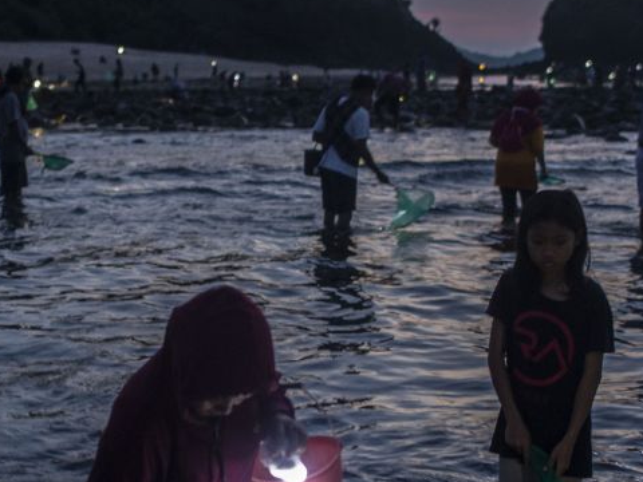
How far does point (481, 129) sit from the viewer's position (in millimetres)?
39536

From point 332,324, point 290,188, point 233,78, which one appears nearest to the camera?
point 332,324

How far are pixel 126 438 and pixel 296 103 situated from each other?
5153 centimetres

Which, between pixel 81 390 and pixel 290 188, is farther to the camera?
pixel 290 188

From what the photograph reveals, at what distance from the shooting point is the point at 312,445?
3061mm

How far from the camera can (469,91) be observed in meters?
41.3

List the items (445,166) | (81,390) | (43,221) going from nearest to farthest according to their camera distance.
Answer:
(81,390) < (43,221) < (445,166)

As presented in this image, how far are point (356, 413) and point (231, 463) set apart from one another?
4273mm

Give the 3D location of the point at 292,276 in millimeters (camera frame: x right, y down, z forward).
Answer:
(-317, 388, 11824)

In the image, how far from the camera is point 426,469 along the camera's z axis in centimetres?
606

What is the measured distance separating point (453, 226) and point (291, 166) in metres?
10.7

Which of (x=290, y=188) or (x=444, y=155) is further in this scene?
(x=444, y=155)

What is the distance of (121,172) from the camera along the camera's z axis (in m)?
24.3

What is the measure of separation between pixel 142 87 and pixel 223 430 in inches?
2757

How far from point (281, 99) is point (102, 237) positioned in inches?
1676

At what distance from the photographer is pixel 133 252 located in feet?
44.7

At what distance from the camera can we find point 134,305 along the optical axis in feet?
33.8

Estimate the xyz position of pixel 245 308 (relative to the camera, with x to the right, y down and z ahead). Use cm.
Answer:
(-18, 16, 257)

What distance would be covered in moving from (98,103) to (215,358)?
51770 millimetres

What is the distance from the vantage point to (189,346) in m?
2.54

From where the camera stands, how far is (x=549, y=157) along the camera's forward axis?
27.9m

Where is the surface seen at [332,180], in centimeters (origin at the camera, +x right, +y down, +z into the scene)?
(12, -70, 1284)

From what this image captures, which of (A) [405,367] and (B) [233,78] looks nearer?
(A) [405,367]
